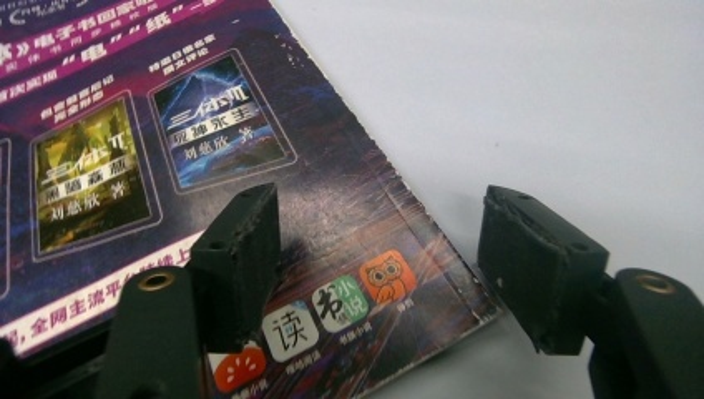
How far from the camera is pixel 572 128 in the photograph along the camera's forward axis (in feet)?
0.430

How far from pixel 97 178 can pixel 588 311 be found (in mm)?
155

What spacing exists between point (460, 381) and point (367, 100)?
0.340ft

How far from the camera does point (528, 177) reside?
12.2 cm

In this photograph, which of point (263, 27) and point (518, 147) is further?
point (263, 27)

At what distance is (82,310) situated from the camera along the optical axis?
105 millimetres

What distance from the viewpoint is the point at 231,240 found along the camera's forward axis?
0.226 ft

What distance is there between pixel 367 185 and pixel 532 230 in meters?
0.048

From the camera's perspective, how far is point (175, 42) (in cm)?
16.5

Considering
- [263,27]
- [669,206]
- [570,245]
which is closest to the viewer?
[570,245]

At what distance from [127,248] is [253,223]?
56 millimetres

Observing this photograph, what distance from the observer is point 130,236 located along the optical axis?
0.352 ft

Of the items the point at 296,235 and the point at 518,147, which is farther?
the point at 518,147

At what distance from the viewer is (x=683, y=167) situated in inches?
4.70

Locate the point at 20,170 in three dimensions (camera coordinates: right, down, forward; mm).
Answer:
(-126, -11, 137)

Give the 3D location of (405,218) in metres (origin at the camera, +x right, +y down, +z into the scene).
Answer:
(0.015, 0.005, 0.100)

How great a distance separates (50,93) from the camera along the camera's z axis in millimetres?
156
